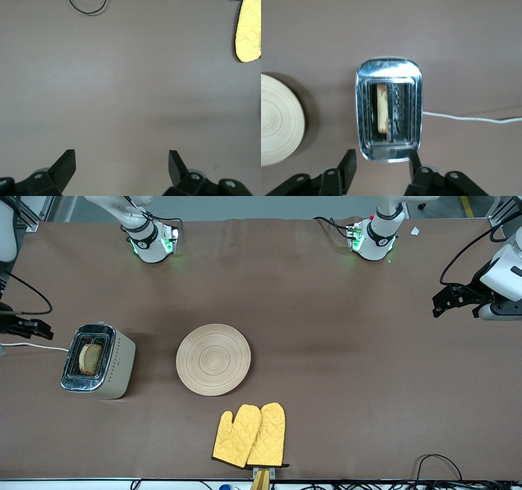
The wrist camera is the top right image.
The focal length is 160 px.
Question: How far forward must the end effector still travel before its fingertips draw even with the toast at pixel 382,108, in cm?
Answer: 18.5

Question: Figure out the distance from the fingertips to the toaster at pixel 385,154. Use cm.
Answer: 22.5

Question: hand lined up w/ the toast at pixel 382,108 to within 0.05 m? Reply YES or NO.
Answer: YES

